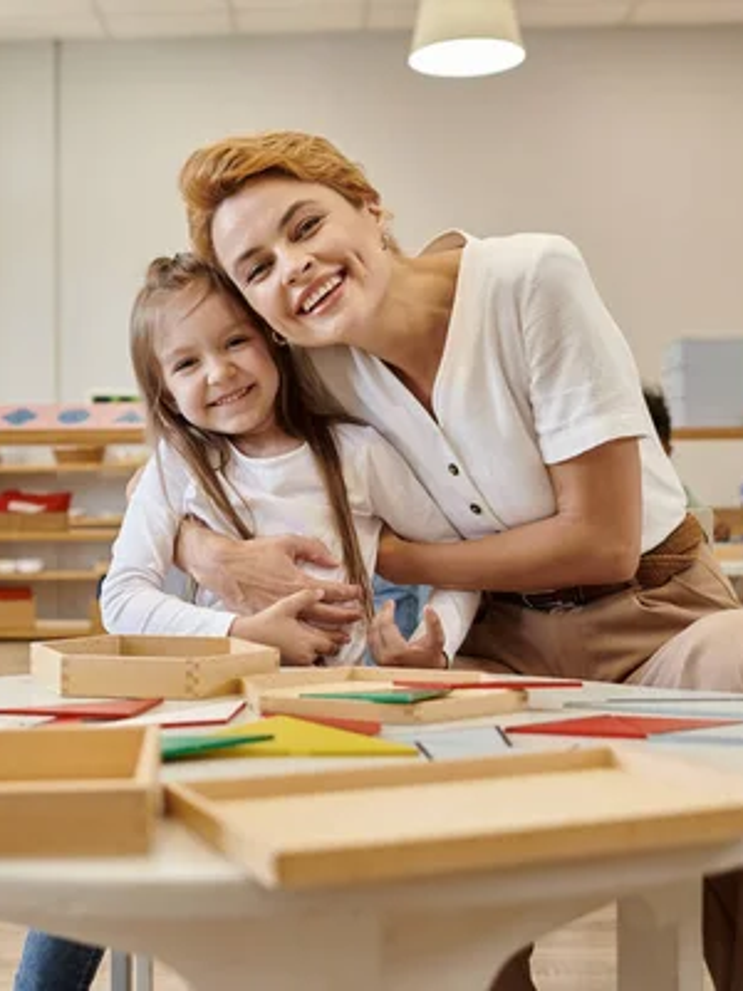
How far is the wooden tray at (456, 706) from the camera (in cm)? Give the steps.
Endpoints: (242, 689), (525, 702)
Real span: about 21.5 cm
Span in pixels = sqrt((525 - 242)^2 + (702 - 689)^2) = 283 px
Focal length: about 1390 px
Distance from the camera = focal length * real span / span in pixels = 1390 * 21.5 / 283 = 105.6 cm
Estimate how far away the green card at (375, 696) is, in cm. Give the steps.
Endpoints: (300, 696), (446, 696)
Real span: about 10.7 cm
Span in pixels = 446 - 300 = 146 px
Distance from the camera = focal length * real span / span in pixels = 1390 * 10.7 / 146 = 101.9 cm
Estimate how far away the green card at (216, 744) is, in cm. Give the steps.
Endpoints: (160, 747), (271, 741)
Real span: about 6.8 cm
Span in pixels = sqrt((271 - 160)^2 + (747 - 741)^2) = 111 px
Distance from the camera = focal length * real span / span in pixels = 1390 * 6.8 / 111 = 85.2 cm
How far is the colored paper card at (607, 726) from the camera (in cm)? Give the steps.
Endpoints: (507, 726), (721, 726)
Real span: about 14.8 cm
Span in pixels = 721 - 507 = 214 px
Distance from the camera = focal length * real span / span in pixels = 1390 * 14.8 / 214 = 96.1 cm
